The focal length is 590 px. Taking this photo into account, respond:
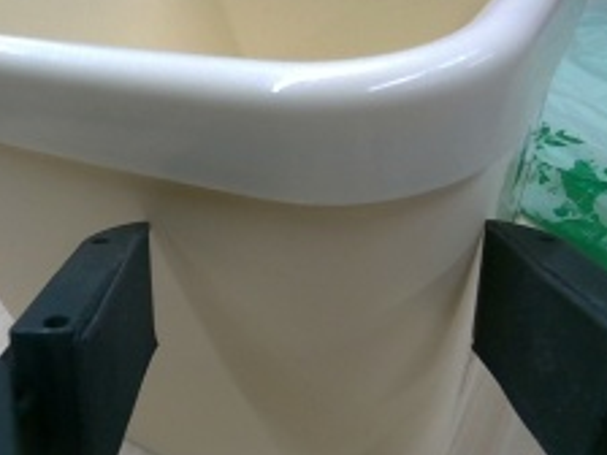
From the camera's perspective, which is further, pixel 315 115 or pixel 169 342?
pixel 169 342

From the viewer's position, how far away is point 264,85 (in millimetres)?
68

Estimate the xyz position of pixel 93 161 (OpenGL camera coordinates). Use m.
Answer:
(-0.032, 0.010, -0.087)

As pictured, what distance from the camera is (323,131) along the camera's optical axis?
68 millimetres

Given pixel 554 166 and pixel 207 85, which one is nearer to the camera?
pixel 207 85

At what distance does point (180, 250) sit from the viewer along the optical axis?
98mm

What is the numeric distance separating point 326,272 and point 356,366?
2.3cm

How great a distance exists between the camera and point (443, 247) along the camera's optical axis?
0.089 metres

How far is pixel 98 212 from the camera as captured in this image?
10.7cm

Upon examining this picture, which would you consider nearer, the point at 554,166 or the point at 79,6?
the point at 79,6

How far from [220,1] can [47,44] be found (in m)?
0.180

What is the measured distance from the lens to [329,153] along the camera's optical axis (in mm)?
70

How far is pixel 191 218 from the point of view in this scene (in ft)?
0.299

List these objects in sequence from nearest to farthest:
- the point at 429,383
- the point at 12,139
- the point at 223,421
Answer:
the point at 12,139 < the point at 429,383 < the point at 223,421

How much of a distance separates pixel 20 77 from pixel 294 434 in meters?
0.094

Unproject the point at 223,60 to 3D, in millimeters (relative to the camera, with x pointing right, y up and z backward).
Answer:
(-10, 21, -73)

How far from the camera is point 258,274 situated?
0.093m

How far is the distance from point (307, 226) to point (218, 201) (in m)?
0.014

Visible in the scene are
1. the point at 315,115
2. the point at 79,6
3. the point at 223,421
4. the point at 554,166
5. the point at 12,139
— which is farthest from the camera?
the point at 554,166

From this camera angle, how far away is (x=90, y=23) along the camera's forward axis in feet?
0.677

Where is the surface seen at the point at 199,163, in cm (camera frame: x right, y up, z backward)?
(-1.4, 0.8, -7.7)

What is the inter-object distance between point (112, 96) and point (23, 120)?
2.1 cm

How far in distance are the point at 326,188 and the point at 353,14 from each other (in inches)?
7.32
